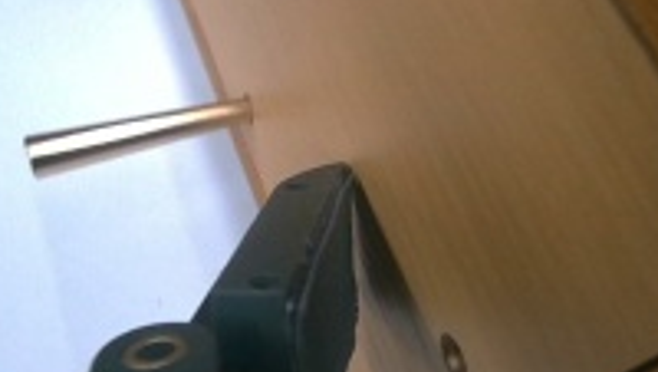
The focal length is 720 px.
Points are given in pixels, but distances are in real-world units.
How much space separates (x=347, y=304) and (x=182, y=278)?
0.09 m

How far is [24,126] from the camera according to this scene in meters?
0.19

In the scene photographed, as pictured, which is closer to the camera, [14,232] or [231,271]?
[231,271]

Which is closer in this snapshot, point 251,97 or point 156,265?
point 251,97

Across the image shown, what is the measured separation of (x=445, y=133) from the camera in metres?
0.07

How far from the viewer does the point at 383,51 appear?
82mm

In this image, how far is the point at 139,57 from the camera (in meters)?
0.19

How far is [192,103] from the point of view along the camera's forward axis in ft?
0.61

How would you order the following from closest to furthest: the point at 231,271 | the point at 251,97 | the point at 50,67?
the point at 231,271, the point at 251,97, the point at 50,67

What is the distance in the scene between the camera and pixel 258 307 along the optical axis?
0.07 m

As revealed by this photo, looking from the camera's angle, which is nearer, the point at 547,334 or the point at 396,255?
the point at 547,334

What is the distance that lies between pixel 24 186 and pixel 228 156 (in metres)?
0.05

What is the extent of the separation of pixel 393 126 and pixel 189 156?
4.11 inches

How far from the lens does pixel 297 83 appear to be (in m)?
0.11

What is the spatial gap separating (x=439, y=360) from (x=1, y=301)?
124 millimetres

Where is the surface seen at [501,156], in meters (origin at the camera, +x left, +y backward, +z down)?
(-0.016, -0.066, -0.003)

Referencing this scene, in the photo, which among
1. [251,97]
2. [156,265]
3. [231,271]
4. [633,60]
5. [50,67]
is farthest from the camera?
[50,67]

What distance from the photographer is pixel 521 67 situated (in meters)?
0.06

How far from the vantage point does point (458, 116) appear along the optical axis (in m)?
0.07

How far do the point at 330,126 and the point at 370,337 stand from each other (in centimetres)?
3.3

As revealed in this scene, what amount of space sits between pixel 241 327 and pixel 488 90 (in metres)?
0.03

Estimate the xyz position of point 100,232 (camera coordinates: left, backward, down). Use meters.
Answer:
(0.052, -0.179, 0.011)

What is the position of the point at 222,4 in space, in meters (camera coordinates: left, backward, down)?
(0.021, -0.153, -0.038)
